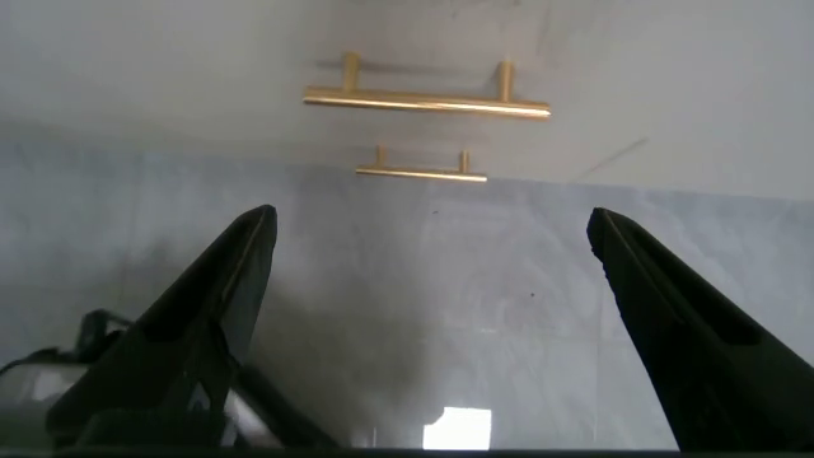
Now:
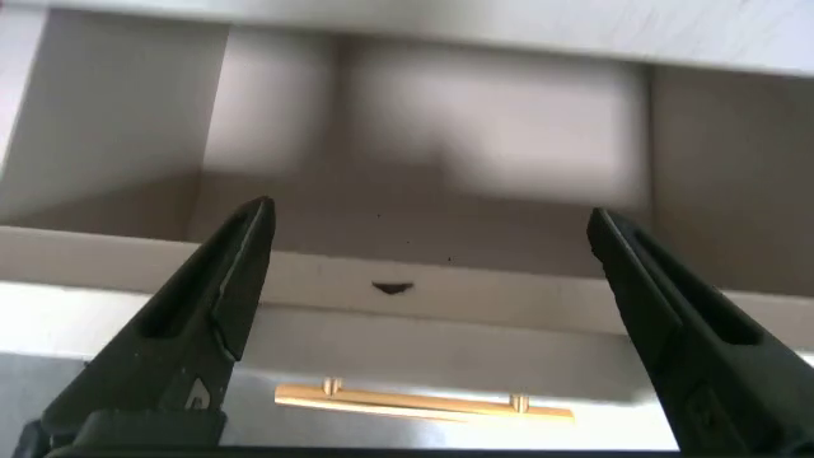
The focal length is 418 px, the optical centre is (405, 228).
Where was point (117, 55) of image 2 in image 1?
out of view
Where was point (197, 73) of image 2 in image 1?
out of view
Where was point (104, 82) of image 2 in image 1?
out of view
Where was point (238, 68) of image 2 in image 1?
out of view
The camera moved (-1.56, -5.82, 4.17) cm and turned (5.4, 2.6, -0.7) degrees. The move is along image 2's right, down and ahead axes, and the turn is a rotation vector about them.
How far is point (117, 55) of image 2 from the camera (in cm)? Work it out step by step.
Same point in image 1: out of view, so can't triangulate
Estimated depth ≈ 23.0 cm
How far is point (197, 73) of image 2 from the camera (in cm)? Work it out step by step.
Same point in image 1: out of view, so can't triangulate
Estimated depth ≈ 29.9 cm
